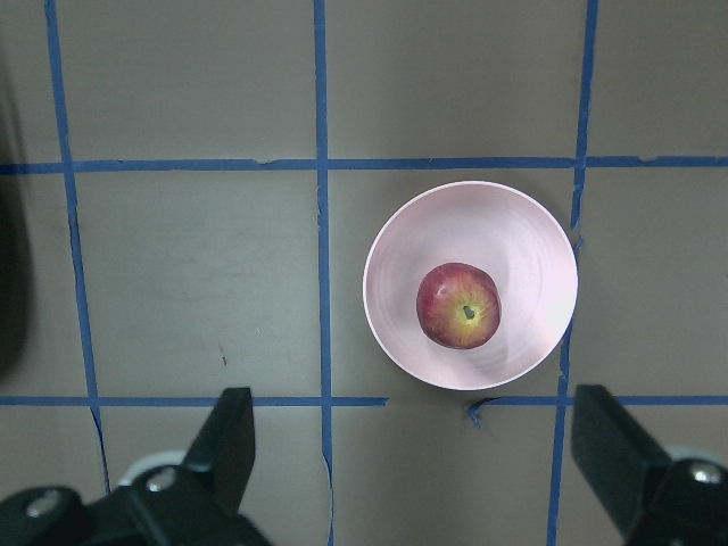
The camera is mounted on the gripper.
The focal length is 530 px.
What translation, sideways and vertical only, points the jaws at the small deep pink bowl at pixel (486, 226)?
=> right: 85 millimeters, up: 10 millimeters
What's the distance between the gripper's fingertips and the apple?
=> 287 millimeters
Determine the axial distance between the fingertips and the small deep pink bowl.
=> 345 millimeters
